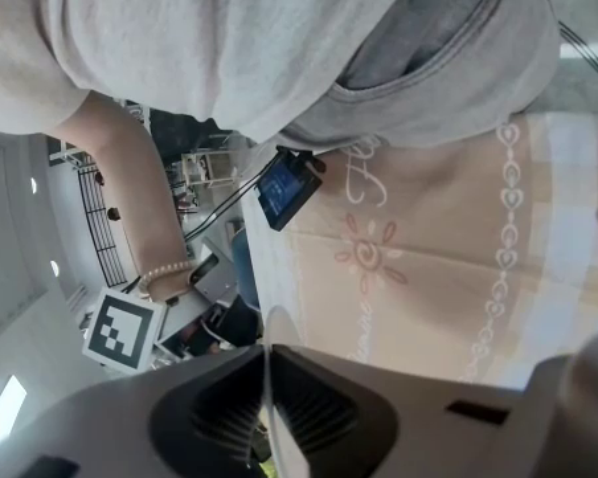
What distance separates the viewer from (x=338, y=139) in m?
0.14

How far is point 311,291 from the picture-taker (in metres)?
0.36

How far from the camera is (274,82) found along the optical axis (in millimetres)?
77

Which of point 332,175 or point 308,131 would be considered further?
point 332,175

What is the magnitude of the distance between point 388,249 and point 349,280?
7.9cm

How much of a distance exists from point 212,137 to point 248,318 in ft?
5.19

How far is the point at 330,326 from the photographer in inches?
13.34

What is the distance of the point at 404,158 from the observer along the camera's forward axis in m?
0.17

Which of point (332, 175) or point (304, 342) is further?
point (304, 342)

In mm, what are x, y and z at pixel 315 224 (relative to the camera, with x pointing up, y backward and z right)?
(22, -296, 24)

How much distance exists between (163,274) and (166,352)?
0.08 m

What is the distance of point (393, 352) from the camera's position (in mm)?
236

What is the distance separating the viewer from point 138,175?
0.17 meters

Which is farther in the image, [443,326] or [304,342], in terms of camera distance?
[304,342]

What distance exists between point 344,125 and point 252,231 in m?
0.42

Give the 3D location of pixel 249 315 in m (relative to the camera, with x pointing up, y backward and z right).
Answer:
(-0.094, -0.229, -0.059)

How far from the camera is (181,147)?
50.69 inches

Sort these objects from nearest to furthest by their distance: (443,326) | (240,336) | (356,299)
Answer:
1. (443,326)
2. (240,336)
3. (356,299)

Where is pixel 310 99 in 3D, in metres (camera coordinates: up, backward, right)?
(0.065, -0.084, 0.007)

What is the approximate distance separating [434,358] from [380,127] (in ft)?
0.78

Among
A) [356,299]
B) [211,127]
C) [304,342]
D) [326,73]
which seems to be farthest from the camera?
[211,127]

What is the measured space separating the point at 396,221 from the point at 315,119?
0.13m

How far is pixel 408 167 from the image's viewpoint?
170mm
